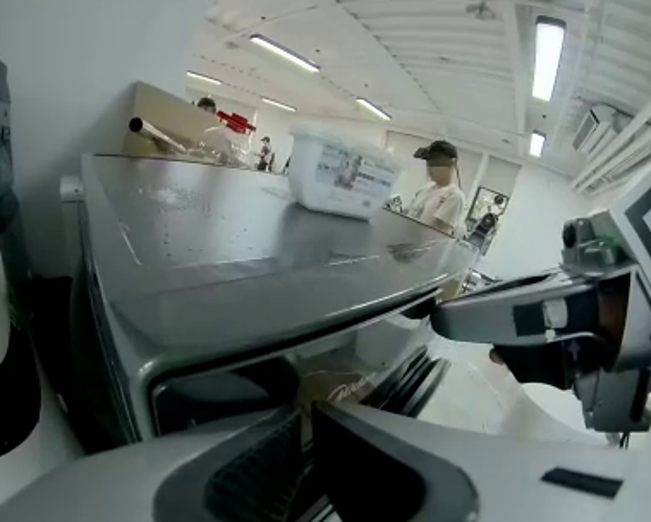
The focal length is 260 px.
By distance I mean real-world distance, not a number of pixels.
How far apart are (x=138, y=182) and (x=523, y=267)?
18.047 feet

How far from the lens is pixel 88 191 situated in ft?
0.489

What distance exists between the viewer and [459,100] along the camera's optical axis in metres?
3.470

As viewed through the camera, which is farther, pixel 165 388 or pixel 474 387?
pixel 474 387

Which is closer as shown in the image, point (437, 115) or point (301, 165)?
point (301, 165)

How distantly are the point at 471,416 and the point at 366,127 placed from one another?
18.517 feet

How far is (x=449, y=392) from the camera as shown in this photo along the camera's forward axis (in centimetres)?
169.3

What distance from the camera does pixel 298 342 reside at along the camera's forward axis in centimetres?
10.2

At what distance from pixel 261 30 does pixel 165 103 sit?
2.949 metres

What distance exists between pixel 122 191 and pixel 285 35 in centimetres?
406.5

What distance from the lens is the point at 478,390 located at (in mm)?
1796

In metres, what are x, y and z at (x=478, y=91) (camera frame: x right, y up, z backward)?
(2.134, 2.320, -2.984)

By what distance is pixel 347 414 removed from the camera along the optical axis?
9.3cm

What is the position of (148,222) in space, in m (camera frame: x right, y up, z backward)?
(-0.107, 0.025, -0.136)

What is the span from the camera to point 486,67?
235.8 centimetres

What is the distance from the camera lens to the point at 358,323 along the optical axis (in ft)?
0.408
